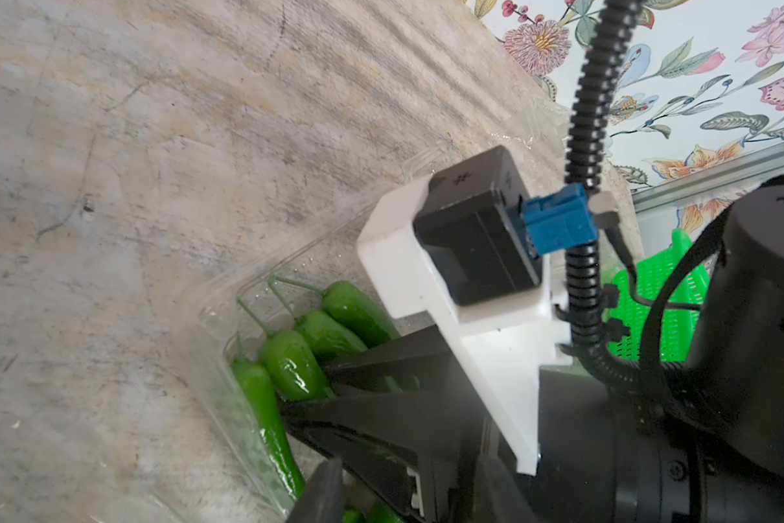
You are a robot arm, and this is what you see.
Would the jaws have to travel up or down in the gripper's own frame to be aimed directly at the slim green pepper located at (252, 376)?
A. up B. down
B. down
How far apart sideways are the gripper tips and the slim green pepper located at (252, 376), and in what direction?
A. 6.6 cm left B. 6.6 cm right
A. 6.6 cm left
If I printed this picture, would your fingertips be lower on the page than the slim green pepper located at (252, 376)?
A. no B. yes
B. yes
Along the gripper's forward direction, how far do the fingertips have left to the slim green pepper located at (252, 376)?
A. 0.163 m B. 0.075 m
B. 0.075 m
